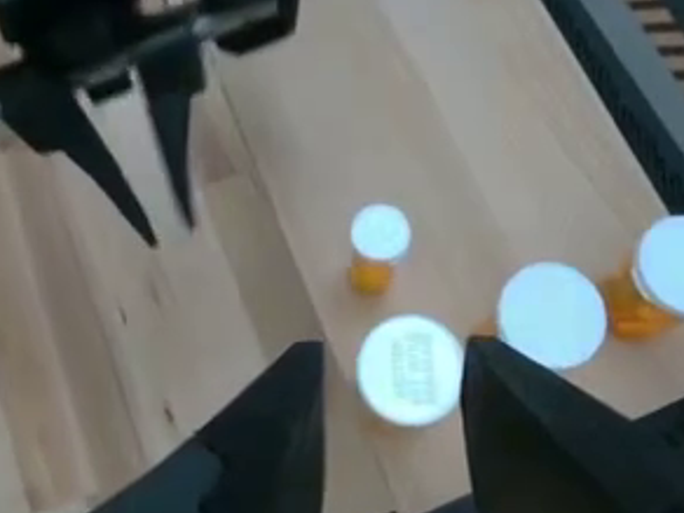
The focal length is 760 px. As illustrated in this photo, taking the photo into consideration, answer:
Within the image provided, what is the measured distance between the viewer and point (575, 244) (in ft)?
1.321

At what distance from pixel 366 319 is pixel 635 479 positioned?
12.50 inches

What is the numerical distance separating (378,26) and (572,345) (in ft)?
0.739

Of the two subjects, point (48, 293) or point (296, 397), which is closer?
point (296, 397)

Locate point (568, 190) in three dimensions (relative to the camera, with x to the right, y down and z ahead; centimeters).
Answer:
(12.1, -3.6, 41.3)

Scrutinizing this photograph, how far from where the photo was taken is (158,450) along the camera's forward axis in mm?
499

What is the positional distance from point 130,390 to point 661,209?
350 millimetres

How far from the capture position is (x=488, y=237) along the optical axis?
40.2cm

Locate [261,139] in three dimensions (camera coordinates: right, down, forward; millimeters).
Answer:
(-45, -64, 415)

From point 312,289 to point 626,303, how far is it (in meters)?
0.150

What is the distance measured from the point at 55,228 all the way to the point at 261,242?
150 millimetres

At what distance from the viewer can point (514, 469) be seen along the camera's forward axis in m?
0.086

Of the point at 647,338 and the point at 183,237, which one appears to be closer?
the point at 647,338

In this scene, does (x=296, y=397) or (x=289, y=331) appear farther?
(x=289, y=331)

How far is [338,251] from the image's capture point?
1.297 ft

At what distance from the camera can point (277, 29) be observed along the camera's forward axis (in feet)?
1.188

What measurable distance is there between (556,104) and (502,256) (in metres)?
0.099

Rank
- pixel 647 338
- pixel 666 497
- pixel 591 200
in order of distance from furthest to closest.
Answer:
1. pixel 591 200
2. pixel 647 338
3. pixel 666 497

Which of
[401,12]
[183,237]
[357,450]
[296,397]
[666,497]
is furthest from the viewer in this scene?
[183,237]

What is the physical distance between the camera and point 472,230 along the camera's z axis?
402 mm

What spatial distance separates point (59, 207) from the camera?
552mm

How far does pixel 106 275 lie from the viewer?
53.7cm

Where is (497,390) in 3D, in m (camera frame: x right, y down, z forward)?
(0.018, 0.016, 0.090)
